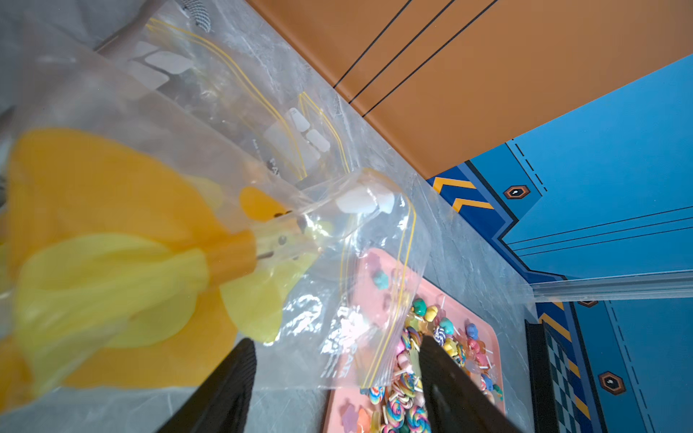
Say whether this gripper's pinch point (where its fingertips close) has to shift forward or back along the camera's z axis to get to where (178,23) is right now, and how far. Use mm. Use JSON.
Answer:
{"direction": "forward", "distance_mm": 114}

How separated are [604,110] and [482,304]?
0.37 meters

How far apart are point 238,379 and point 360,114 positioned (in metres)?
0.45

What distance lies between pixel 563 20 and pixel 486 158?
215 millimetres

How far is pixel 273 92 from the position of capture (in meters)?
0.31

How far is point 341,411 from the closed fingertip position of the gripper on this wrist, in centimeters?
20.3

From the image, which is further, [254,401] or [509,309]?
[509,309]

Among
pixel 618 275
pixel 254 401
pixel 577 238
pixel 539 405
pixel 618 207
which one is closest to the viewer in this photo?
pixel 254 401

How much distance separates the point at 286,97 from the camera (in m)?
0.32

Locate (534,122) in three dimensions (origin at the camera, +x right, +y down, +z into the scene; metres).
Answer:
(0.316, -0.137, 0.393)

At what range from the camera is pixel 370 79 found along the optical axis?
40.0 centimetres

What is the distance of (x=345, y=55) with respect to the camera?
0.38m

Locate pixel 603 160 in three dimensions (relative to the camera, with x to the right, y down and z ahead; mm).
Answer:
(453, -83, 415)

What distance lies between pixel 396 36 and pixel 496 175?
12.85 inches

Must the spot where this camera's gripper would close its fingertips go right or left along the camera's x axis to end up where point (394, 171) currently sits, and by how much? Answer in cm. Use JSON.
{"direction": "right", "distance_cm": 9.9}

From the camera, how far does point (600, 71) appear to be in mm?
320

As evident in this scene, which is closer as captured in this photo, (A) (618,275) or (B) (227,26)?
(B) (227,26)

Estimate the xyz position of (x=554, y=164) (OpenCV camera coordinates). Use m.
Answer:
(0.395, -0.083, 0.443)

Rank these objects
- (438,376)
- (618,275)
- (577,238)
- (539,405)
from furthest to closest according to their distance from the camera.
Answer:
(618,275) → (577,238) → (539,405) → (438,376)

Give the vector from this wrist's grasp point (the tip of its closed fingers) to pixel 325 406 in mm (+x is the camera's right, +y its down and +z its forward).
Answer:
(-14, 129, 145)

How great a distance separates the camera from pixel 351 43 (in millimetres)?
366

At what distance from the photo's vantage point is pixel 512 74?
0.35 metres

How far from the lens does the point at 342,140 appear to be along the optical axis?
1.214ft

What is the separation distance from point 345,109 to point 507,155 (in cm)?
31.1

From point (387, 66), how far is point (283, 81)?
6.60 inches

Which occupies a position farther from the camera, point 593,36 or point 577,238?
point 577,238

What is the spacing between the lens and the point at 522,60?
33.1cm
